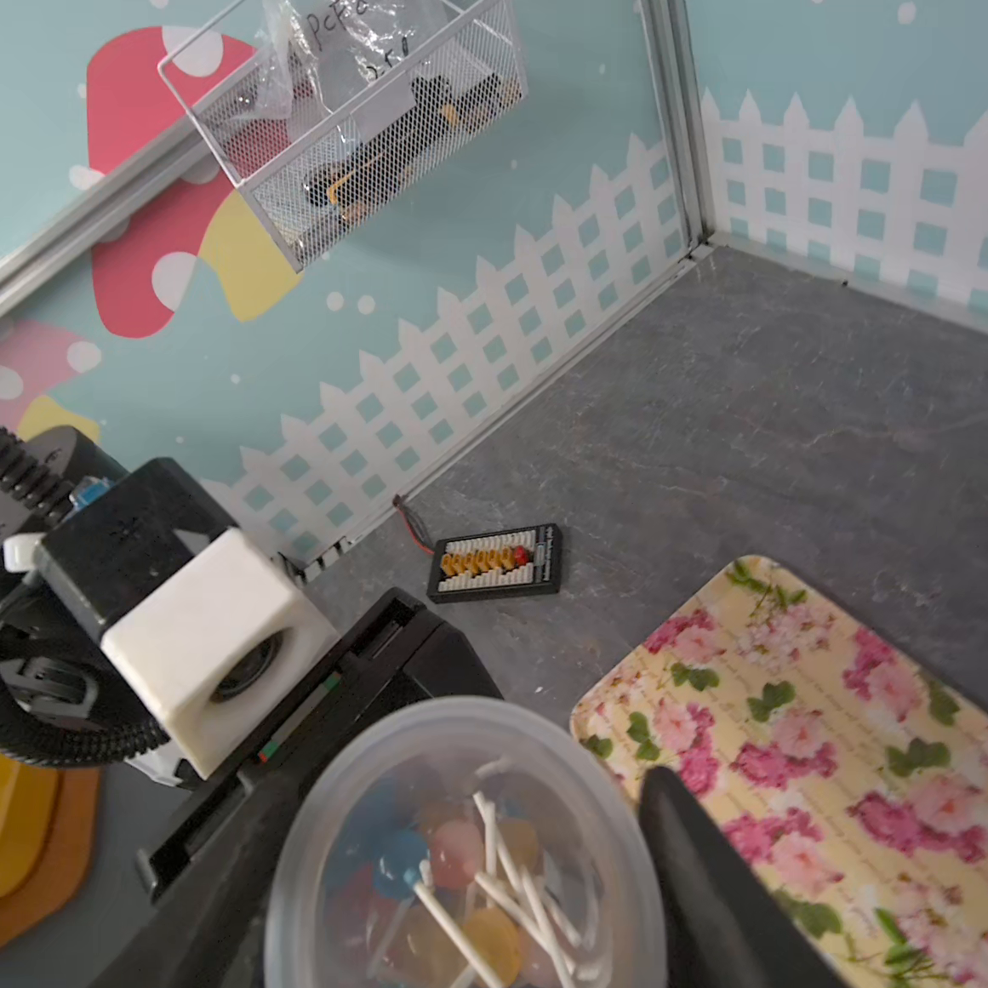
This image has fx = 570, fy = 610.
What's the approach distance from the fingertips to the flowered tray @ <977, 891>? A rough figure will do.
The approach depth from the fingertips to the flowered tray @ <977, 891> is about 0.14 metres.
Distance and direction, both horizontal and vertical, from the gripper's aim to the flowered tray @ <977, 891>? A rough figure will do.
The alignment correction needed for the flowered tray @ <977, 891> in the gripper's frame is 0.29 metres to the right and 0.24 metres down.
